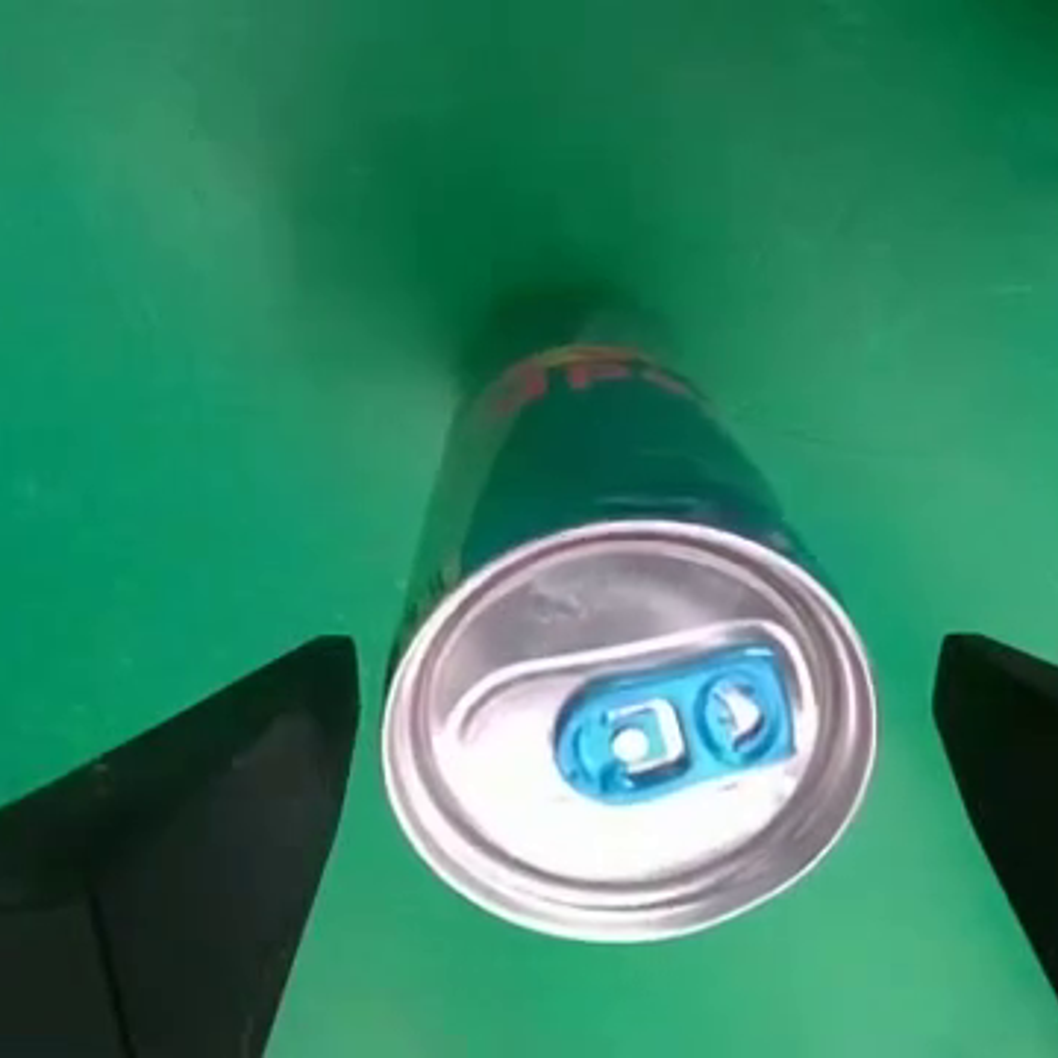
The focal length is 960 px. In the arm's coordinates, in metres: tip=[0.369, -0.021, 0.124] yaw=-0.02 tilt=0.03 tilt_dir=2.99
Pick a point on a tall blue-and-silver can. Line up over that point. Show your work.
Tall blue-and-silver can: at (630, 736)
Where the gripper would land: (670, 682)
Offset right in the image: about -0.005 m
Offset up in the image: about 0.000 m
Image right, in the arm's axes = (cos(yaw), sin(yaw)) = (cos(-0.02), sin(-0.02)) = (1.000, -0.020)
Image up, in the arm's axes = (-sin(yaw), cos(yaw)) = (0.020, 1.000)
Move = offset right * image right + offset up * image up = -0.005 * (1.000, -0.020) + 0.000 * (0.020, 1.000) = (-0.005, 0.000) m
Target = tip + move = (0.369, -0.021) + (-0.005, 0.000) = (0.364, -0.021) m
Length of the move = sqrt((-0.005)^2 + 0.000^2) = 0.005 m
Lined up already (within 0.02 m)? 0.005 < 0.02, so yes
